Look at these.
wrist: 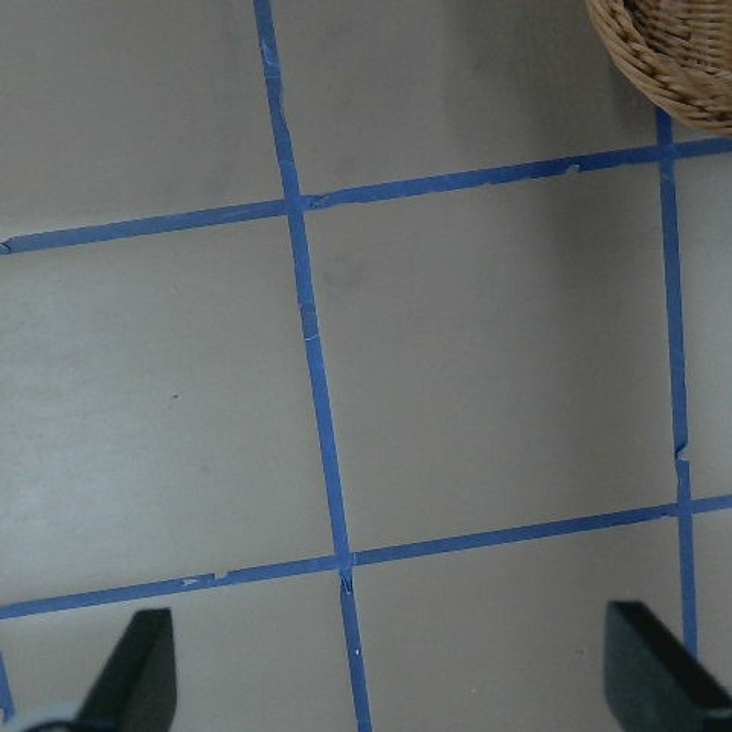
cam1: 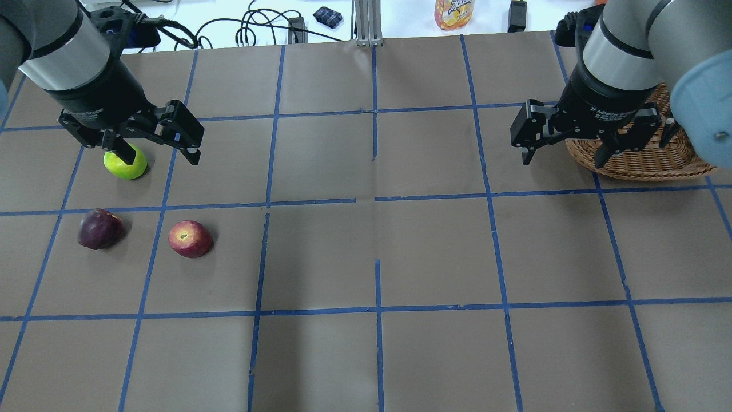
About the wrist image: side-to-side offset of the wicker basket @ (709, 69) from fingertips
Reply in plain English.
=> The side-to-side move that centers the gripper on the wicker basket @ (709, 69) is 21 cm to the right.
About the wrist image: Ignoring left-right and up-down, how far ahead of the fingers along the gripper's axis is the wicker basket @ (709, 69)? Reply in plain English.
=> Depth-wise, along the approach, the wicker basket @ (709, 69) lies in front of the fingers by 29 cm.
